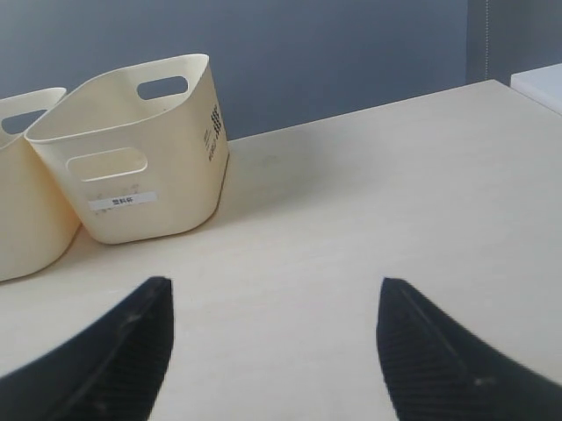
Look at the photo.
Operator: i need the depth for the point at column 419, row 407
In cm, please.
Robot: around 9.2 cm
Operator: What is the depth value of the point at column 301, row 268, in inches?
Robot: around 15.7 in
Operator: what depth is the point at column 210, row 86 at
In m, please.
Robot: around 0.550 m
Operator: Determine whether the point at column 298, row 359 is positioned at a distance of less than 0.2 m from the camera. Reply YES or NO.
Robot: NO
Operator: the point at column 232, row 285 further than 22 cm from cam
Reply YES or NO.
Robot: YES
